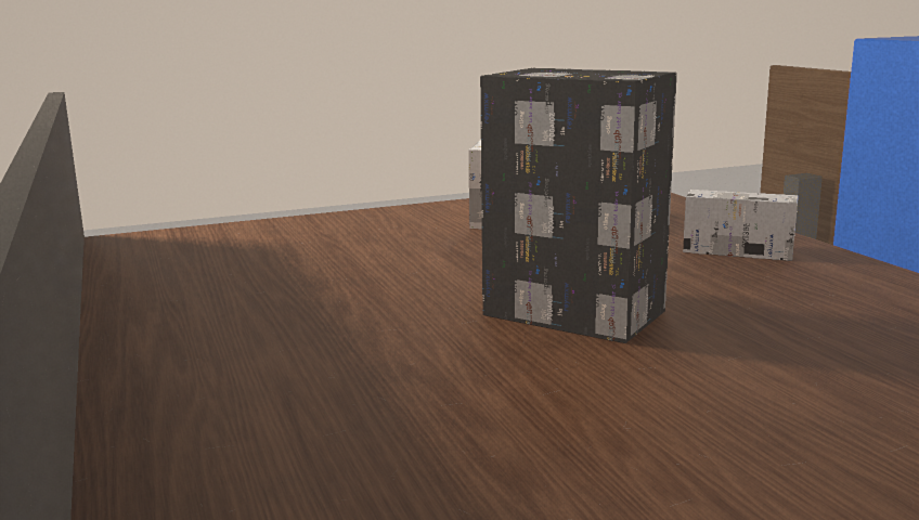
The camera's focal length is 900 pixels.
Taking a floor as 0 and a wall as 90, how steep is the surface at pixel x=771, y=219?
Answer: Approximately 90 degrees.
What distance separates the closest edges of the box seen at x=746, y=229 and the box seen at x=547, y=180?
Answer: Approximately 22.5 centimeters.
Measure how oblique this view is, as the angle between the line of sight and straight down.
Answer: Approximately 74 degrees.
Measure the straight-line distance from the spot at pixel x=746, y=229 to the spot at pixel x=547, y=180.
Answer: Approximately 37.3 centimeters.
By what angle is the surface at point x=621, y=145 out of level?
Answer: Approximately 90 degrees.
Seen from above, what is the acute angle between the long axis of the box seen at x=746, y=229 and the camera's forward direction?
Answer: Approximately 69 degrees.
